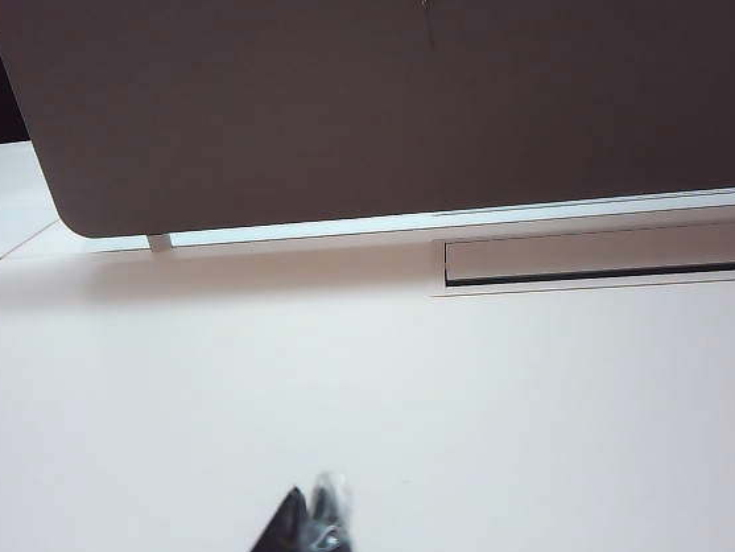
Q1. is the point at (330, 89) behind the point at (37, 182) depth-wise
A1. nope

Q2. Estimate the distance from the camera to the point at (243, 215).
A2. 24.9 in

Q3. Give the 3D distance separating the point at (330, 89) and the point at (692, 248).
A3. 13.9 in

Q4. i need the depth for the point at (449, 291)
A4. 20.0 in

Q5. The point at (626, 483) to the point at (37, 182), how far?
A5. 40.2 in

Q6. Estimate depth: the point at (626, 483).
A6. 12.1 in

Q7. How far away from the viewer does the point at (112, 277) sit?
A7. 24.3 in

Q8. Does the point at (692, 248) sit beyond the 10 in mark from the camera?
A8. yep

